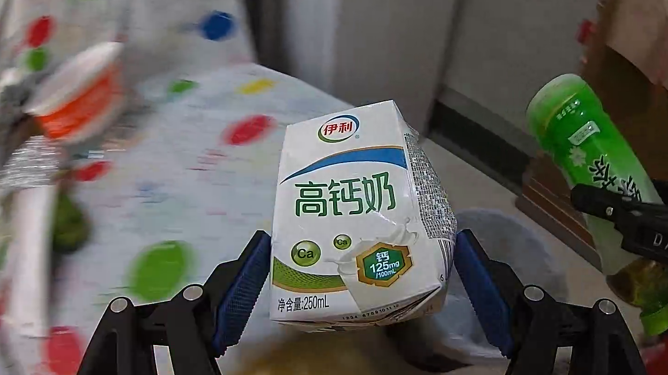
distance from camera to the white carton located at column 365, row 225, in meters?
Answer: Approximately 0.108 m.
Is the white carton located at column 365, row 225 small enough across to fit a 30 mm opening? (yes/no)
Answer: no
